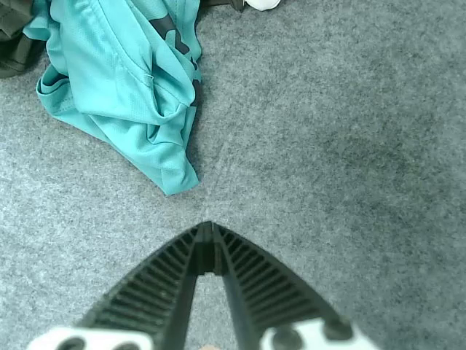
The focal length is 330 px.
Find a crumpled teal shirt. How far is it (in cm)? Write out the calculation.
Position in the image: (124, 88)
Opposite edges: (39, 97), (195, 97)
Apparent span = 195 - 39 = 156 px
Real span ~ 12.0 cm
Distance = focal length * real span / apparent span = 330 * 12.0 / 156 = 25.4 cm
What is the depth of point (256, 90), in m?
0.27
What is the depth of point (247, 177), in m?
0.27
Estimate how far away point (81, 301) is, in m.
0.28
